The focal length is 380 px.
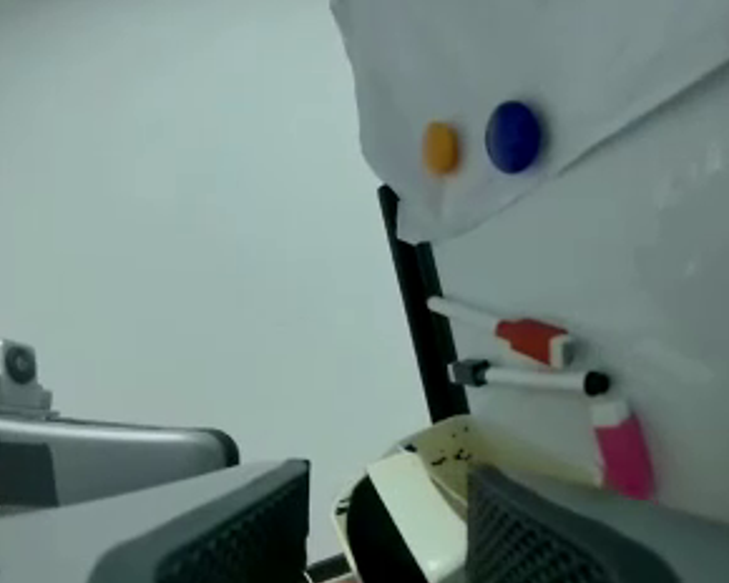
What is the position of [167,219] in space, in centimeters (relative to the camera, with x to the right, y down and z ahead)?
(-72.2, -25.7, 129.0)

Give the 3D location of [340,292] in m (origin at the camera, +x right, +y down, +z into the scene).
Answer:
(-0.092, 0.005, 1.449)

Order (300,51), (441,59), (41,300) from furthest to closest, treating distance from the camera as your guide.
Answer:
(300,51)
(41,300)
(441,59)

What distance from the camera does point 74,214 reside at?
1198mm

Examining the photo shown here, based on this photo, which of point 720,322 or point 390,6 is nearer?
point 720,322

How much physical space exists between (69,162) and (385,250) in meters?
1.289

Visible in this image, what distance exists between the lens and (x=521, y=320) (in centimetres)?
16.5

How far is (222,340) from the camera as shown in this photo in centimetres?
132.0

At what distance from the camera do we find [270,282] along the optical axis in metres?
1.380

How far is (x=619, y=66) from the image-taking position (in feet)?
0.284

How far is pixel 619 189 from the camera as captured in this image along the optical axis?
102 mm

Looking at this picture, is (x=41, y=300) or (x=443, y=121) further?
(x=41, y=300)

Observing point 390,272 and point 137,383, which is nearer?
point 137,383

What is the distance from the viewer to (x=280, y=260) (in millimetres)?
1395

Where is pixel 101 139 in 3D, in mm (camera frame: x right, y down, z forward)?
(-1009, -570, 1230)

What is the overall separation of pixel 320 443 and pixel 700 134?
4.799 ft

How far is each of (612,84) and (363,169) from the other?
58.44 inches

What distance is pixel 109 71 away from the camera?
4.059 ft

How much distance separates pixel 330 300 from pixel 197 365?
0.542m

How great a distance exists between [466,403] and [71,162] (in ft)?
5.310

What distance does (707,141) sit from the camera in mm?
71

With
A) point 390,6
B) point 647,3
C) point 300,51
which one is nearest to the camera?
point 647,3

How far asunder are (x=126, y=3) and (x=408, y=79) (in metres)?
1.872
